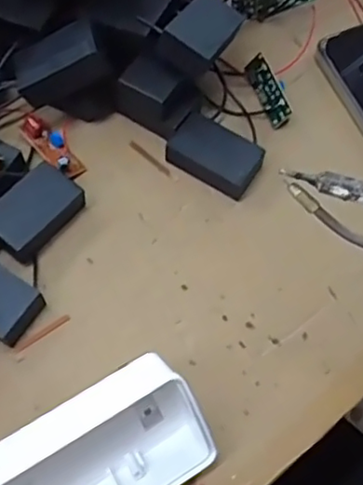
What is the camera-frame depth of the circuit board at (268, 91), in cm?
36.3
